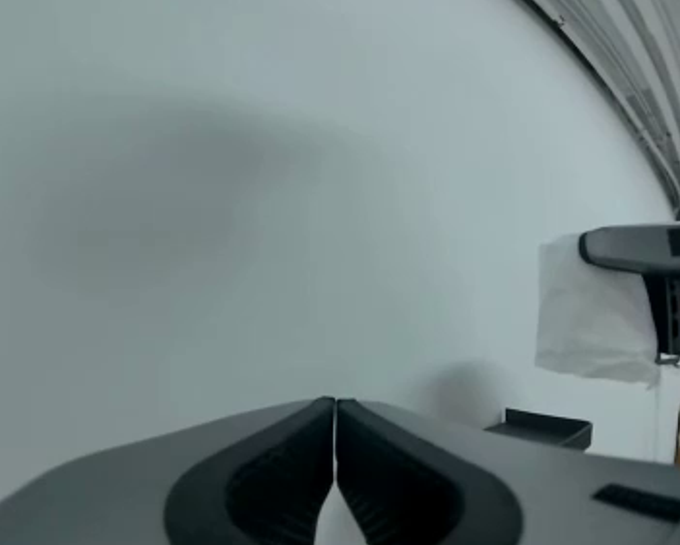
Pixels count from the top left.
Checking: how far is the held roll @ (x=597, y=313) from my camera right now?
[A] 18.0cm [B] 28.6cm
A
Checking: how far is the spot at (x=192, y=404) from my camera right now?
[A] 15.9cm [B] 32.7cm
A
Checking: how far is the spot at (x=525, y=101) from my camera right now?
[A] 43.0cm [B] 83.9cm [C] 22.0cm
A
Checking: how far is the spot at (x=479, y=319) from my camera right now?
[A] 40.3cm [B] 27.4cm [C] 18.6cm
B
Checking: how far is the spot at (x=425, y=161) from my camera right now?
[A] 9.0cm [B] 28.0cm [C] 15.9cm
B
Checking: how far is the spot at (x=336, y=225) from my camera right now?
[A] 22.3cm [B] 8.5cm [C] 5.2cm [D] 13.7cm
A
